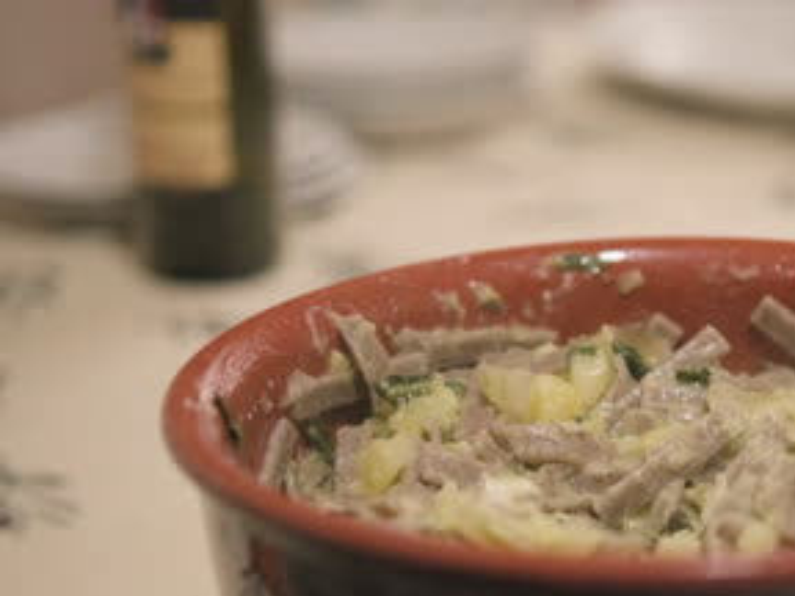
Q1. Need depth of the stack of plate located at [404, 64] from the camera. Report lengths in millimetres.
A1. Roughly 1349 millimetres from the viewpoint.

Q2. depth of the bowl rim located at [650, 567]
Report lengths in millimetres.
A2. That's 556 millimetres.

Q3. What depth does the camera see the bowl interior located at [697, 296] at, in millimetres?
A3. Roughly 768 millimetres from the viewpoint.

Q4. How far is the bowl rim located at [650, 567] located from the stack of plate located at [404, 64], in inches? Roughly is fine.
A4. approx 33 inches

